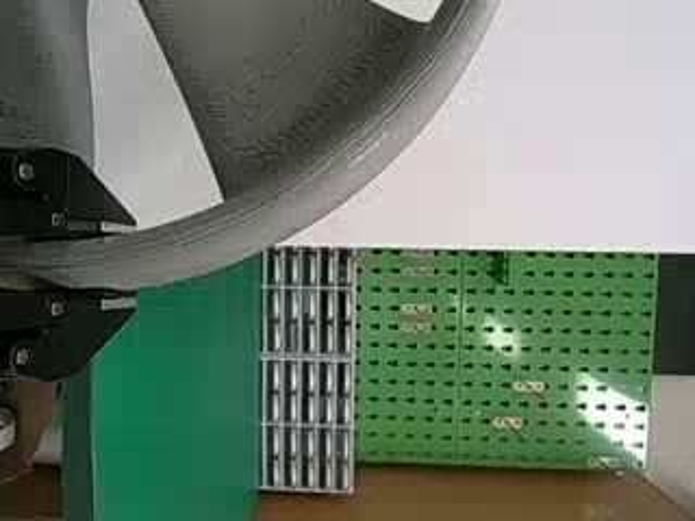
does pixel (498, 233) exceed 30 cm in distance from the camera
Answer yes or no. Yes.
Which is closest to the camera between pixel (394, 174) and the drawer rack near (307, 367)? Pixel (394, 174), I think.
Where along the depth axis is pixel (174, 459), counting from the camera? Maybe 57.6 cm.
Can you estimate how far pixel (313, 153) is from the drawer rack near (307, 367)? Just about 102.1 cm.
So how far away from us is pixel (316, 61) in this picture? It's roughly 14.2 cm from the lens.
